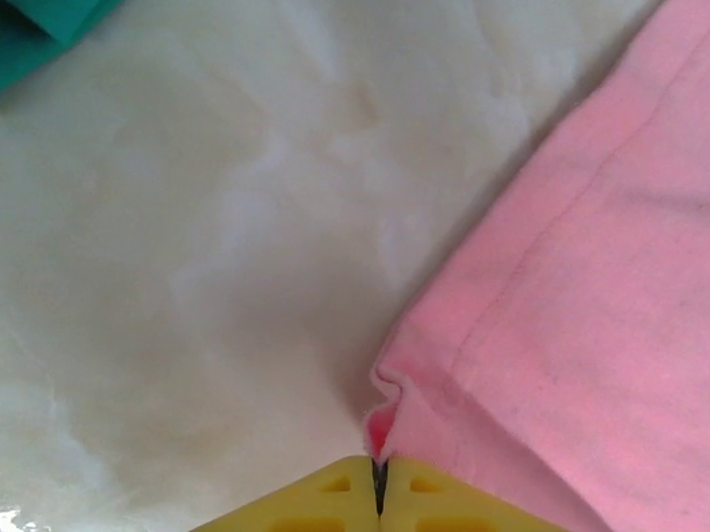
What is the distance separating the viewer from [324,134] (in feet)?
0.398

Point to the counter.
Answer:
[168,261]

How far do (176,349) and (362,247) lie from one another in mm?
47

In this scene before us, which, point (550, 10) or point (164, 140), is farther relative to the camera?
point (550, 10)

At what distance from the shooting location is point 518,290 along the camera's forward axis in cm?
13.5

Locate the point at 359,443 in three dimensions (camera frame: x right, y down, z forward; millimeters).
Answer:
(1, 43, 126)

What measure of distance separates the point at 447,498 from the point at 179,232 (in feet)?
0.246

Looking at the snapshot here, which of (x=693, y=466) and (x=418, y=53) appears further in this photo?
(x=693, y=466)

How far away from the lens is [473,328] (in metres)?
0.131

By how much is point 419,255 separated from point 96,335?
0.239ft

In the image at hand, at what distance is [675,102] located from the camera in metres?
0.147

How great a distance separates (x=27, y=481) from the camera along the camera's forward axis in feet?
0.347

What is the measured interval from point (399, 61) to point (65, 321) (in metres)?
0.092

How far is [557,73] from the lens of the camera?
13.9 cm

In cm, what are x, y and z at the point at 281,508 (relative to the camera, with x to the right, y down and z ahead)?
(-1.0, 3.3, 7.2)

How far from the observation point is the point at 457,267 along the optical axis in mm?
131

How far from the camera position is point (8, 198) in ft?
0.340
